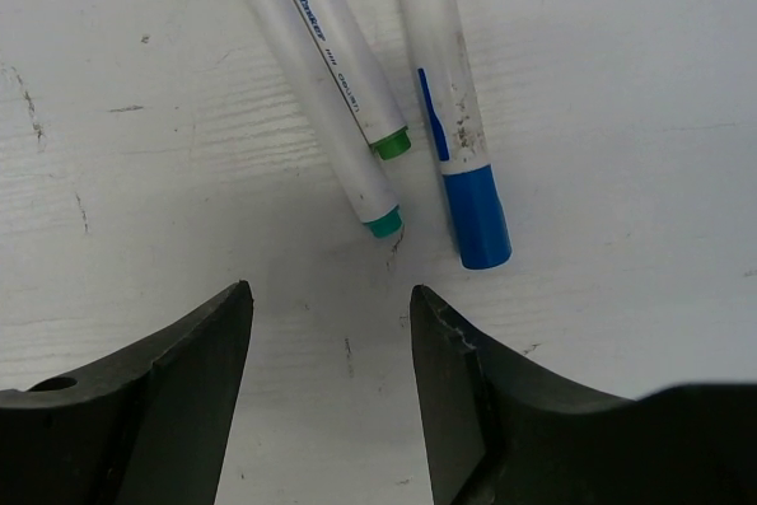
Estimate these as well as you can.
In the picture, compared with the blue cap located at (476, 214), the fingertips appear lower.
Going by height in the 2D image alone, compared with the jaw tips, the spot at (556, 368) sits lower.
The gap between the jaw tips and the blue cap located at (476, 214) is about 0.051 meters.
